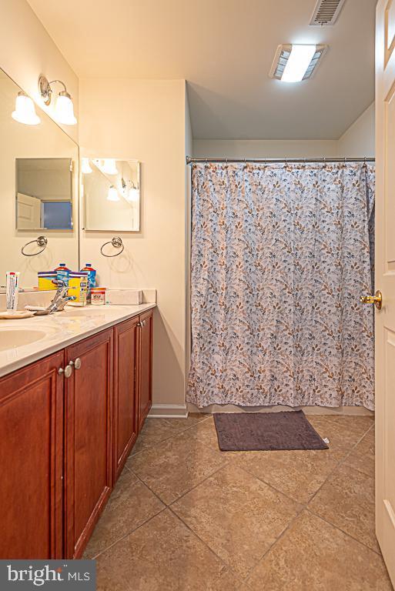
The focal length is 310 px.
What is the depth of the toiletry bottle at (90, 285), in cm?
227.0
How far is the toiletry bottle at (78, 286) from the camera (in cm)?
196.7
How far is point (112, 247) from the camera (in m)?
2.346
